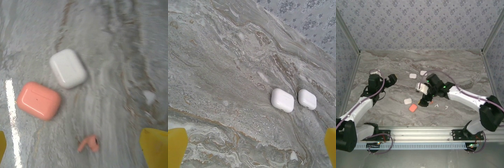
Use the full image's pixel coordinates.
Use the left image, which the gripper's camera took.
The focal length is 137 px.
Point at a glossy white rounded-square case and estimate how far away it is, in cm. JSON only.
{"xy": [67, 68], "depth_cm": 20.1}
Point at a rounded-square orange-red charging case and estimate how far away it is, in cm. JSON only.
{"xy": [38, 101], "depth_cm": 18.9}
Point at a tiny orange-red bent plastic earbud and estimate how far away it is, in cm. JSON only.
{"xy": [88, 144], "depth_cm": 18.5}
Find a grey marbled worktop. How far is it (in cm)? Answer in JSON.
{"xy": [116, 42], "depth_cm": 23.3}
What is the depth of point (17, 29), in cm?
24.2
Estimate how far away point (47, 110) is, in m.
0.186
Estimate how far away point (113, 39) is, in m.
0.234
